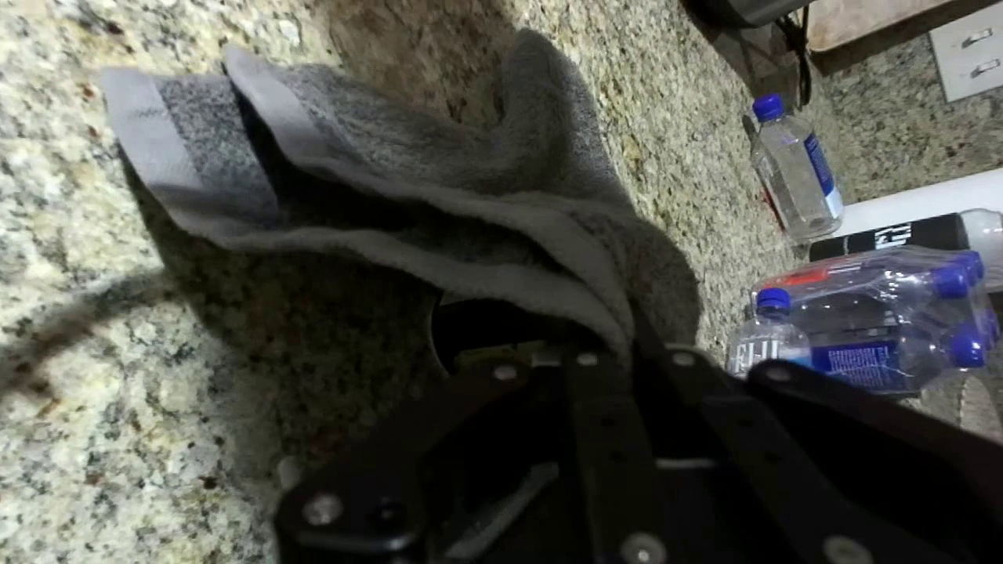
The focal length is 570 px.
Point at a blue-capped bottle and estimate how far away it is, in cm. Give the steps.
Location: (788, 157)
Endpoints: (759, 98), (825, 233)
Apparent span = √((825 − 759)² + (233 − 98)²) = 150 px
Physical span ≈ 18.1 cm
Depth = focal length × physical span ÷ apparent span = 570 × 18.1 ÷ 150 = 68.8 cm
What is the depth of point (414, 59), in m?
0.345
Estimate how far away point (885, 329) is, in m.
0.521
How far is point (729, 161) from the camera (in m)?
0.640
